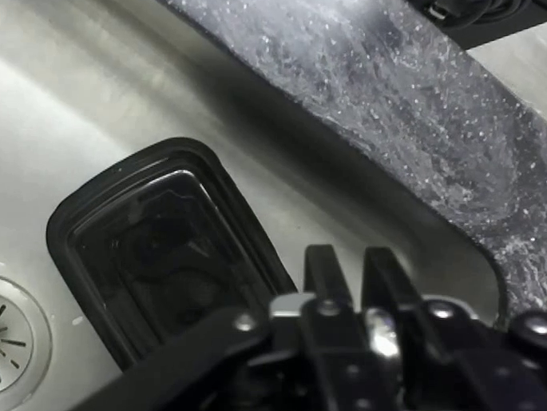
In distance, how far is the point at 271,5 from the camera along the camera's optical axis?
33.2cm

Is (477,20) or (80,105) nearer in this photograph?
(80,105)

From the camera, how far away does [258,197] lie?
1.615 feet

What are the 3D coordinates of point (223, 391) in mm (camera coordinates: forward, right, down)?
(112, -10, 36)

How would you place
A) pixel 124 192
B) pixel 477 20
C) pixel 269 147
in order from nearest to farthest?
pixel 124 192 < pixel 269 147 < pixel 477 20

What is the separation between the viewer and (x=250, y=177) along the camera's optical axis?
490 millimetres

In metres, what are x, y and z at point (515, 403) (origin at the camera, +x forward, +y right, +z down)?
(0.091, 0.037, 0.030)

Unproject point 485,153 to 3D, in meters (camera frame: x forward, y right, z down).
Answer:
(0.369, 0.131, -0.032)

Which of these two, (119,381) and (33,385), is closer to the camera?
(119,381)

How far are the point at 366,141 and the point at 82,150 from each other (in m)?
0.238

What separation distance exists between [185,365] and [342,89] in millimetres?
265

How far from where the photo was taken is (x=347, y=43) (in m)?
0.343

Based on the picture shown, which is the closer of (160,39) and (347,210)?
(160,39)

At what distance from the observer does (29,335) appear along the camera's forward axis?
47.0cm

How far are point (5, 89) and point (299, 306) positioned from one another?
39.6 cm

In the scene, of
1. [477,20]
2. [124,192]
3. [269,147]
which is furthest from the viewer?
[477,20]

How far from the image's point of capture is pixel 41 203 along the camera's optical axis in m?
0.463

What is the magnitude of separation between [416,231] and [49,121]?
299 mm

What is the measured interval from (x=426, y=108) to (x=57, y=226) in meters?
0.286

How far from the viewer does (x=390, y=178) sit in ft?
1.183

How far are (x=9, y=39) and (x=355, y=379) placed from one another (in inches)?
17.37

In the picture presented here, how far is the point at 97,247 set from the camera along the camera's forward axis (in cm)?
43.9

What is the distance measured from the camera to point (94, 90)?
1.512ft
